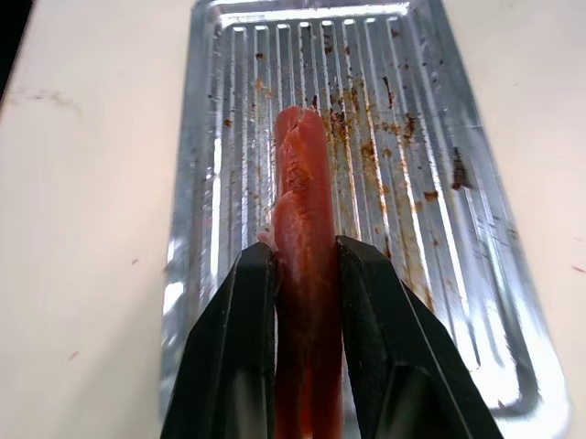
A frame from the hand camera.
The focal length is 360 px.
Say the depth of the tray located at x=403, y=109.
A. 0.30 metres B. 0.18 metres
B
Give me the range from the camera to the surface at x=259, y=151.
A. 0.71 metres B. 0.35 metres C. 0.18 metres D. 0.09 metres
C
What depth would a depth sensor at the camera report for the sausage located at x=302, y=182?
A. 0.18 metres B. 0.09 metres
B
What's the depth of the surface at x=354, y=128 in this frame?
A. 0.11 metres B. 0.06 metres C. 0.18 metres
C
The surface at x=361, y=401 is how far from the camera? Roughly is fine.
0.07 metres.
From the camera, how far is the surface at x=502, y=112?
A. 0.40 metres B. 0.04 metres C. 0.09 metres D. 0.19 metres
D
What is the Euclidean distance between the sausage located at x=302, y=182 and the surface at x=353, y=229?
A. 0.35 metres B. 0.16 metres C. 0.07 metres
C
